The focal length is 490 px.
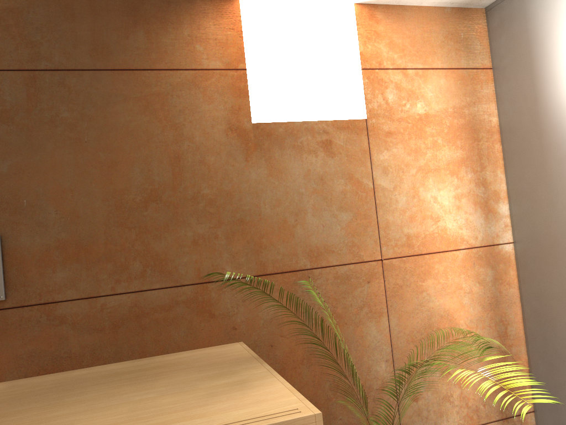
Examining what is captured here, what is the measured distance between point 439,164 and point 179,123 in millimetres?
1358

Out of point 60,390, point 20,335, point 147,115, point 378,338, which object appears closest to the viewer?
point 60,390

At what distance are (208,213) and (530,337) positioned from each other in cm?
184

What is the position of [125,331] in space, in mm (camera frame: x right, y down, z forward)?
(-670, 505, 2088)

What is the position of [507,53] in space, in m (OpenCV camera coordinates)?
(1.19, -0.84, 2.61)

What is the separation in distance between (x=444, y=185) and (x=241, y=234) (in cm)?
112

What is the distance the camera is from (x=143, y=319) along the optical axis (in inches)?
83.2

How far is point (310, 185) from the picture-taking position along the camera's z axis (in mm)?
2374

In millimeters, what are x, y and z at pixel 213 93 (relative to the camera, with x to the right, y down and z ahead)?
(-321, -548, 2267)

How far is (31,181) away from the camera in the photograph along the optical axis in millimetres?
2022

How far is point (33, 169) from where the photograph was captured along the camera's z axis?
203 centimetres

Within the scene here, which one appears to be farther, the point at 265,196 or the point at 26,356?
the point at 265,196

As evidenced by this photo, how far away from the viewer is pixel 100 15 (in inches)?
84.4

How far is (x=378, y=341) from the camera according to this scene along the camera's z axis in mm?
2421

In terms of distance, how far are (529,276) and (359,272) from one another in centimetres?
95

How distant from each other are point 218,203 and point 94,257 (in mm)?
573

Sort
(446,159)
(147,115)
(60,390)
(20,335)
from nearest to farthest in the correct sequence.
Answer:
(60,390), (20,335), (147,115), (446,159)

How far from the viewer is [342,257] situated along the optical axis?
2396 mm

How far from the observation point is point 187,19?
226cm

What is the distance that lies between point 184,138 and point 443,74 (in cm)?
143

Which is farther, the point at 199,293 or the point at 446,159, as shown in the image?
the point at 446,159

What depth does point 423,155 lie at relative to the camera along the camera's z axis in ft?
8.41
